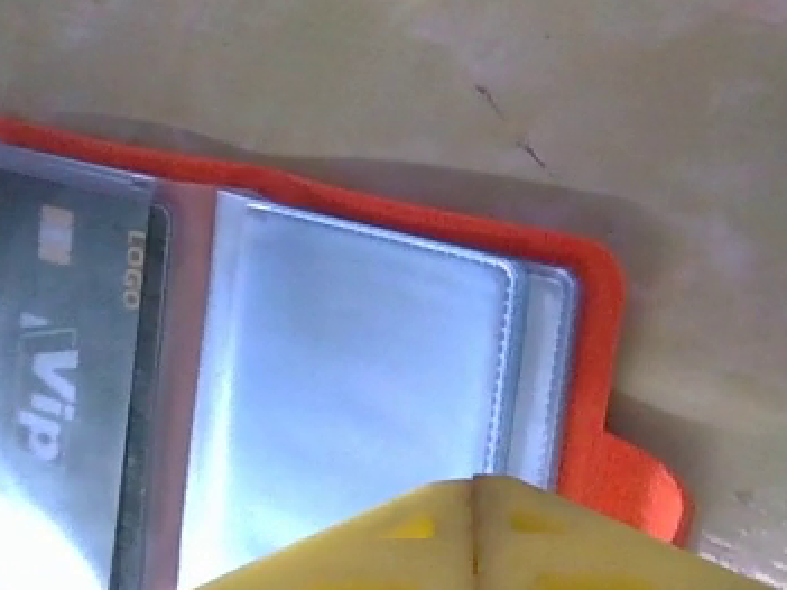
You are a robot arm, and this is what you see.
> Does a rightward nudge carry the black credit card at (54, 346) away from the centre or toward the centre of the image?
toward the centre
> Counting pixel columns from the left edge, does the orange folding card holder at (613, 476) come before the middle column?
no
